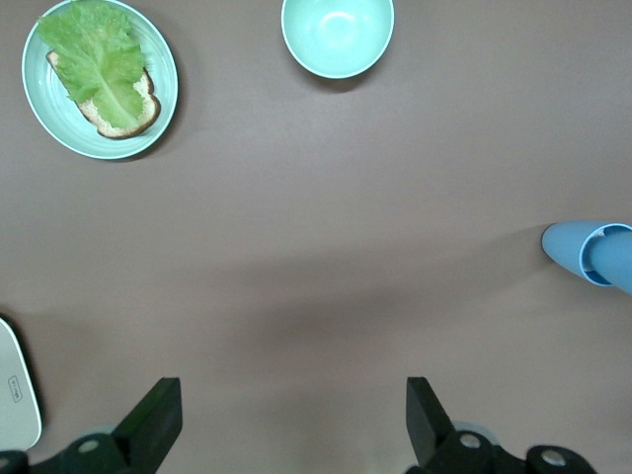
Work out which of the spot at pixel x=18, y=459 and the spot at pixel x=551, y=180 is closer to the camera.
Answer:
the spot at pixel x=18, y=459
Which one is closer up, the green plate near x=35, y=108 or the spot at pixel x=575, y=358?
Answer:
the green plate near x=35, y=108
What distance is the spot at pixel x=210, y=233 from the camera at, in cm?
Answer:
56.2cm
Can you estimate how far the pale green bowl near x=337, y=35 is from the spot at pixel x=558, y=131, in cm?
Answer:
33.6cm
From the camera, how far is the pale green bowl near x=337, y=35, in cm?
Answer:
50.5cm
